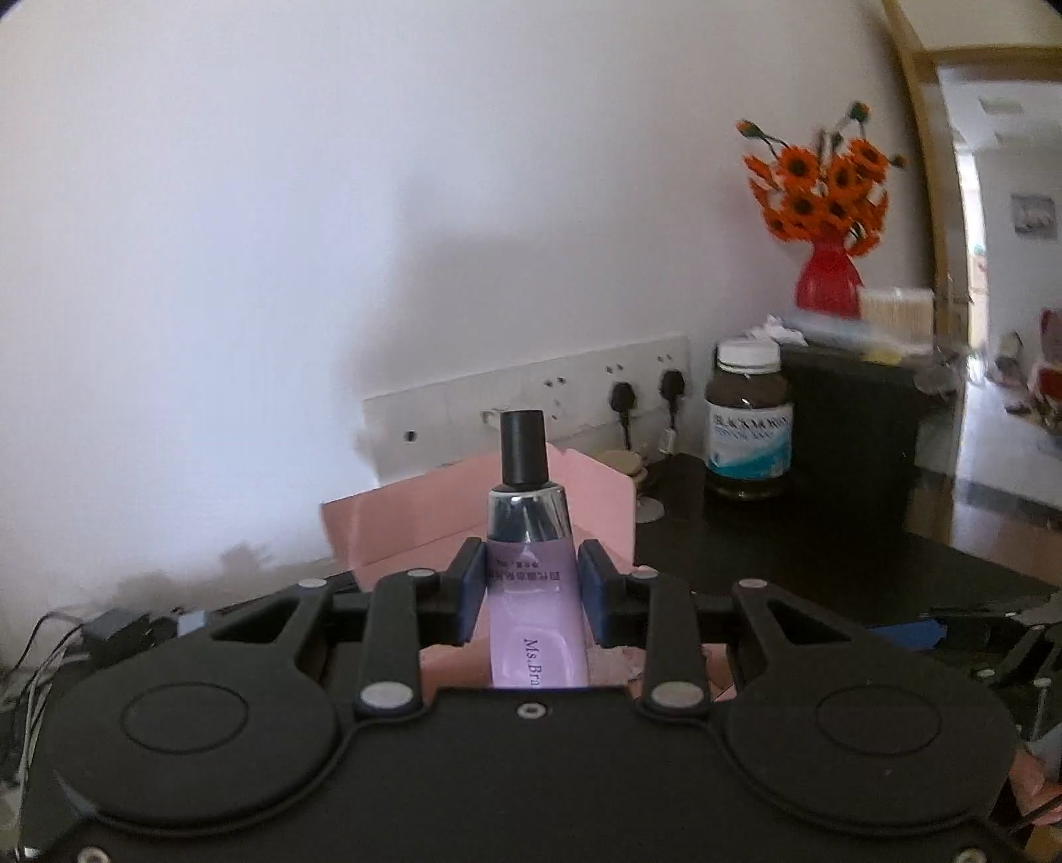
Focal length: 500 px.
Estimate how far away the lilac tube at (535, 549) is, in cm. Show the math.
Real size ≈ 2.4 cm
Edge pixels: (488, 553), (574, 547)
Size in the image = √((574 - 488)² + (553 - 547)²) = 86 px
Distance = focal length × real size / size in the image = 500 × 2.4 / 86 = 14.0 cm
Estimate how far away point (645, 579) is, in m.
0.102
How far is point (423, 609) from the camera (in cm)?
9.5
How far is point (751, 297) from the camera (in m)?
0.701
